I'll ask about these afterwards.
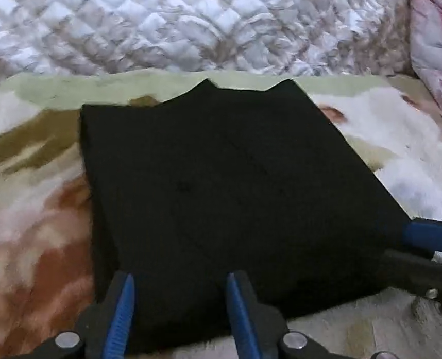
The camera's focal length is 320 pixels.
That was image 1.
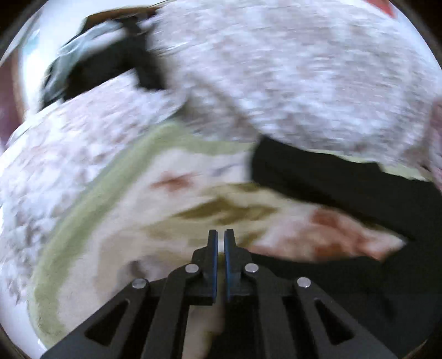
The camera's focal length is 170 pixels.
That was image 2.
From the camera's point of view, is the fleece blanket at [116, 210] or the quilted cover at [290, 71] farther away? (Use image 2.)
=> The quilted cover.
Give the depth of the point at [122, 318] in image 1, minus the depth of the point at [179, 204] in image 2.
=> -0.121 m.
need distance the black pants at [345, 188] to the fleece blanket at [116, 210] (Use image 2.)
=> 0.340 m.
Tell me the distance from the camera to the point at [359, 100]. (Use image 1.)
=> 0.393 m.
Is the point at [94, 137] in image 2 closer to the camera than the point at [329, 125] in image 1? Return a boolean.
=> True
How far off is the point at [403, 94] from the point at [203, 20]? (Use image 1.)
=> 0.306 m.
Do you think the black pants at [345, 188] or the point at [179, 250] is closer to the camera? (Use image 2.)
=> The point at [179, 250].
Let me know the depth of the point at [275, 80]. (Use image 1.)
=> 0.391 m.
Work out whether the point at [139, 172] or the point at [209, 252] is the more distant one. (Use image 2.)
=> The point at [139, 172].
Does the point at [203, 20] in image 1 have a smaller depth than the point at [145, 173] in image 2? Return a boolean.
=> False
